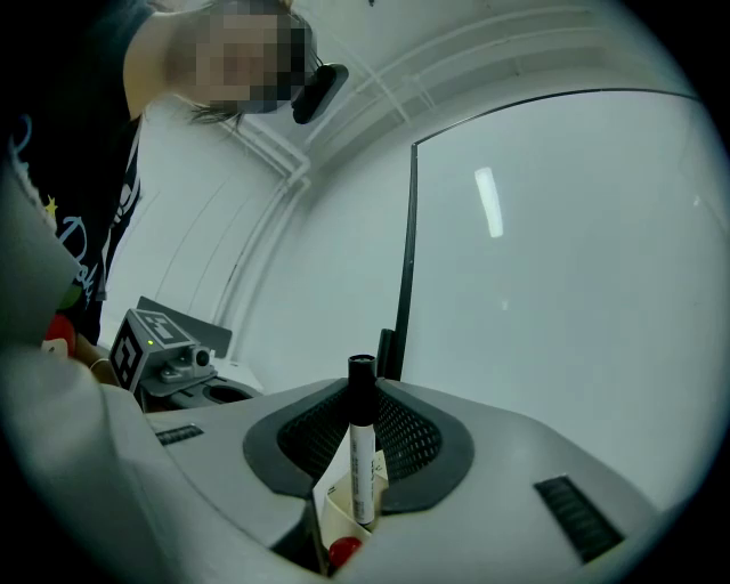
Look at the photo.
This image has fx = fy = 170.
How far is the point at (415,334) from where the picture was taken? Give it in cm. approximately 22.5 cm
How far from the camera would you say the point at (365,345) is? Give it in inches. approximately 26.2 in
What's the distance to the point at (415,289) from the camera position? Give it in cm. approximately 25.1 cm
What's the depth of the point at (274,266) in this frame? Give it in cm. approximately 150.1 cm
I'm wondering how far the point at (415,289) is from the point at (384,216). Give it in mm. approximately 766 mm
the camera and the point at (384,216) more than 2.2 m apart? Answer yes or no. no
